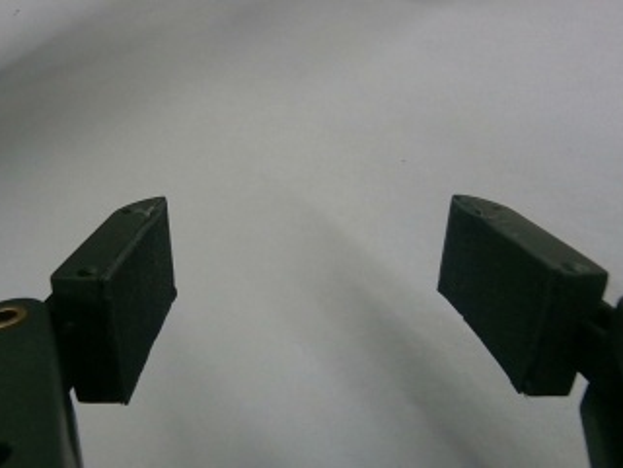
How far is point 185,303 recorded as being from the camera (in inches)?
6.65

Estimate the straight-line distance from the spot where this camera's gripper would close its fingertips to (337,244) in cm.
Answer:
5.6

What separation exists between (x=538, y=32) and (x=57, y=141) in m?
0.266

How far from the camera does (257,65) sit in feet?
0.785

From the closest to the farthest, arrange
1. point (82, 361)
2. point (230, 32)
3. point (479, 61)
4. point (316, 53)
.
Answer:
point (82, 361) → point (479, 61) → point (316, 53) → point (230, 32)

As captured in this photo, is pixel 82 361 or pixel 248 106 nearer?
pixel 82 361

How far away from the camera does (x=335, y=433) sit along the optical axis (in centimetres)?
13.3

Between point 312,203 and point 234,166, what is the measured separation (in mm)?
47

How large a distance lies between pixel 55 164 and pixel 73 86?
0.235ft

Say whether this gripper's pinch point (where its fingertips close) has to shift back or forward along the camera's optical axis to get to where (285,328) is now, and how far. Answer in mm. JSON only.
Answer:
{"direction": "forward", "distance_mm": 42}

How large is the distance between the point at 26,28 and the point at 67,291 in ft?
1.252

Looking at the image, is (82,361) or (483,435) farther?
(483,435)

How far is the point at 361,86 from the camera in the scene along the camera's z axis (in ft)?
0.695

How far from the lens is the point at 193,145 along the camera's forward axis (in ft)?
0.709

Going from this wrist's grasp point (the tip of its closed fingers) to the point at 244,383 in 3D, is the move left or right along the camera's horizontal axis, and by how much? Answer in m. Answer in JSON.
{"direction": "left", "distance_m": 0.023}

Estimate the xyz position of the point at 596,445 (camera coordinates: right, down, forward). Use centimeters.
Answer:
(4.6, 3.4, 7.2)

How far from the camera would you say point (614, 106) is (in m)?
0.175

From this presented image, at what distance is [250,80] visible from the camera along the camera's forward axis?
234 millimetres

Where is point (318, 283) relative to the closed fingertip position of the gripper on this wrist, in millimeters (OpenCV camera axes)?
(3, 12, 48)

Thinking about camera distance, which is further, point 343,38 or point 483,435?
point 343,38

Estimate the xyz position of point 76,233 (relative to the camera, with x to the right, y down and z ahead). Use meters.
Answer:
(-0.117, 0.000, 0.202)

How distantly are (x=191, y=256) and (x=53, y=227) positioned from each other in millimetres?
87

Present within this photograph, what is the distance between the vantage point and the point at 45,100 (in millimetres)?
271

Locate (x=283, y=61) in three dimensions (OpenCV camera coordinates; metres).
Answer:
(-0.016, -0.097, 0.236)

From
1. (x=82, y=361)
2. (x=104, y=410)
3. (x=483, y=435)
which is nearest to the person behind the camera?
(x=82, y=361)

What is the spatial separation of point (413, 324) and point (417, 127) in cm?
9.0

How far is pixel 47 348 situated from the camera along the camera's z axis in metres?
0.059
